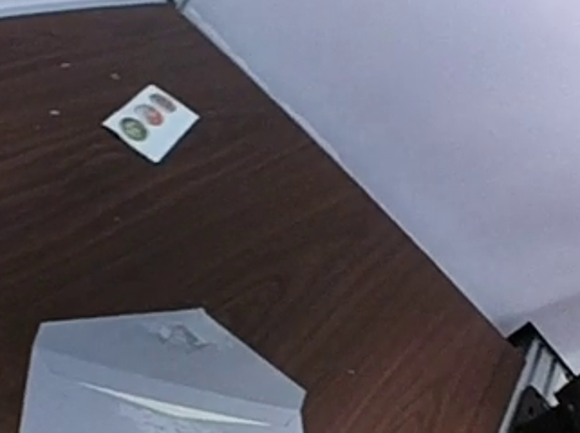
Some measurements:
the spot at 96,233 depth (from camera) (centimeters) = 48.5
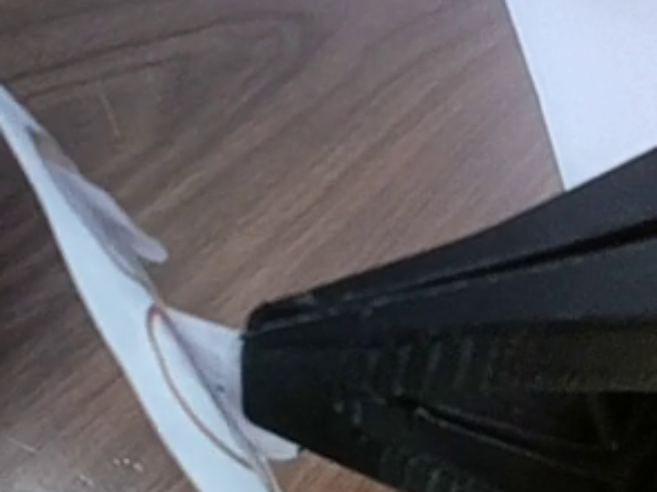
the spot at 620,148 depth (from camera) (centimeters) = 50.5
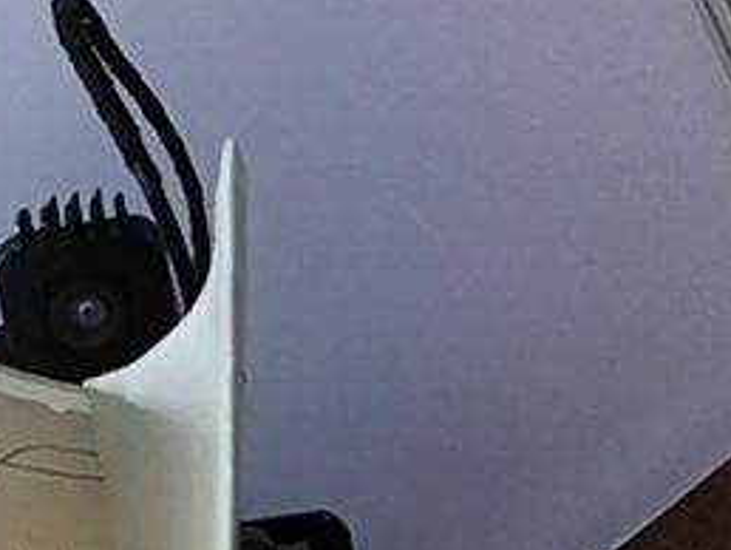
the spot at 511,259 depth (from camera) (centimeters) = 78.0
